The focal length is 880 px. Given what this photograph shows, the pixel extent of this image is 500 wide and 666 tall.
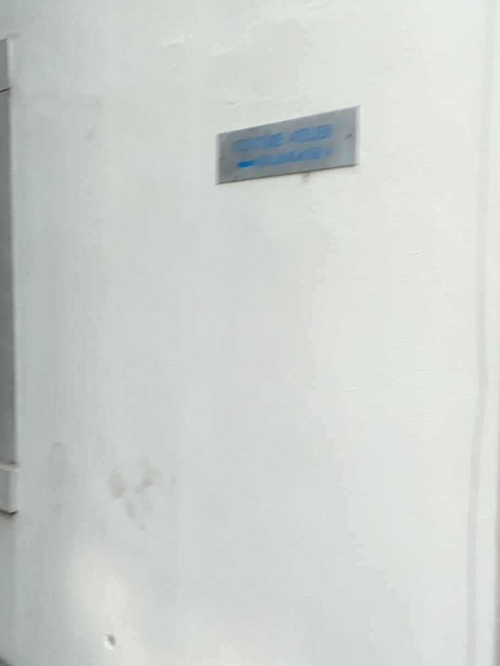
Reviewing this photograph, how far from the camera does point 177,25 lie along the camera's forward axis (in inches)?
81.3

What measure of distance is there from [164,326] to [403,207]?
744 millimetres

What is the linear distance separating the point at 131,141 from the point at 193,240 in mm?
353

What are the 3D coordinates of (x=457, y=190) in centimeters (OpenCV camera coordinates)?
(35, -24, 153)

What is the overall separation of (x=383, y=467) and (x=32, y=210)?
140cm

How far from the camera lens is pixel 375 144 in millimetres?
1661

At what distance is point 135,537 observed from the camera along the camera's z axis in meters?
2.26

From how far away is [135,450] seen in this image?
2.24 m

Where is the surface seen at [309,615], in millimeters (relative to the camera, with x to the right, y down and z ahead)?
(123, 589, 1823)

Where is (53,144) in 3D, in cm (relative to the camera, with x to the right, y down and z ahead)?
(-56, -53, 247)

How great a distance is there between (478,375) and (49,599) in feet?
5.31

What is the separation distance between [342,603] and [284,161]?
905mm

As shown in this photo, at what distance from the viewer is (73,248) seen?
7.93 feet

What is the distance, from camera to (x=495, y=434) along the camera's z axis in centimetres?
150

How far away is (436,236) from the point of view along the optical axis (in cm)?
157

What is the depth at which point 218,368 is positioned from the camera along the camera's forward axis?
200 centimetres

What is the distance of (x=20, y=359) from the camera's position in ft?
8.57
